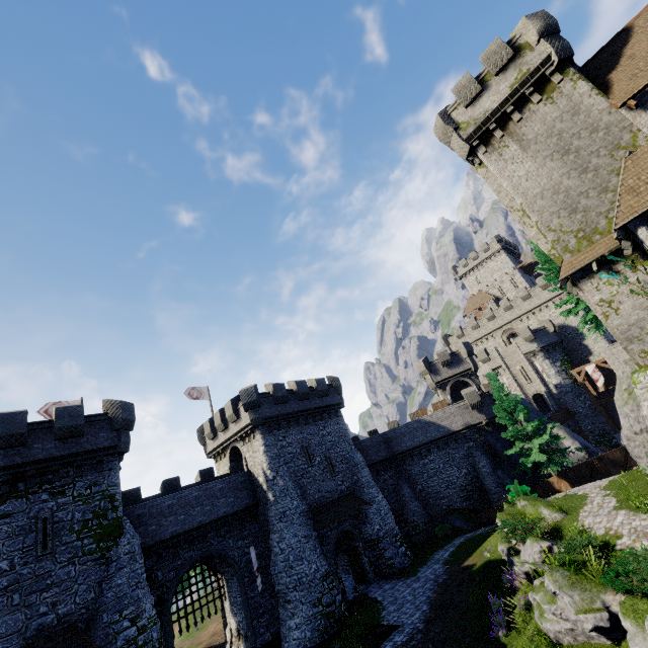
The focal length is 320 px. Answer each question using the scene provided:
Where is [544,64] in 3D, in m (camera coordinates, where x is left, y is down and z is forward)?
(-12.68, -14.95, 18.66)

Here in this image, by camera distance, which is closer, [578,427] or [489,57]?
[489,57]

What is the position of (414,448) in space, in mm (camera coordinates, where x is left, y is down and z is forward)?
(-9798, 13410, 35031)

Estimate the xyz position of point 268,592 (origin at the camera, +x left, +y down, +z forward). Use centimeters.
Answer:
(408, 1987, 2395)

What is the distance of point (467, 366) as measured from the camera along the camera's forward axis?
39.5m

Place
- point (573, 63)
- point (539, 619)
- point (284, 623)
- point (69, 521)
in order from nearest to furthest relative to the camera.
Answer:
point (539, 619) → point (69, 521) → point (573, 63) → point (284, 623)

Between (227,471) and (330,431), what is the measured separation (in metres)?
10.4

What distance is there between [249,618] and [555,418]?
1465 inches

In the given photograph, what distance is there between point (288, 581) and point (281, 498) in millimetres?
5044

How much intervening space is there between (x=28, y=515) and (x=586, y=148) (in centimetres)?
3506

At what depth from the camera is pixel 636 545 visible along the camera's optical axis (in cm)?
1189

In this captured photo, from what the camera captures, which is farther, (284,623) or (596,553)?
(284,623)

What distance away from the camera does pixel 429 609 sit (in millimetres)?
18328

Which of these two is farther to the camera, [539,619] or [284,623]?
[284,623]

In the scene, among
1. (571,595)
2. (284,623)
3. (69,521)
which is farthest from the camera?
(284,623)

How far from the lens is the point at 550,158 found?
61.5 ft

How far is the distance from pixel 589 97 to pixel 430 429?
29557 mm

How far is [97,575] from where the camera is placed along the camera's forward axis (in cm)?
1688

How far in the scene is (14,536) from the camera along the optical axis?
15.9 meters

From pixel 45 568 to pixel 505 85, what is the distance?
3687 centimetres

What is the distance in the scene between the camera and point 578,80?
1789 cm

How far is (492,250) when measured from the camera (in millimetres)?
65938

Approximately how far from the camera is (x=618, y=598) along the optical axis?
33.0 ft
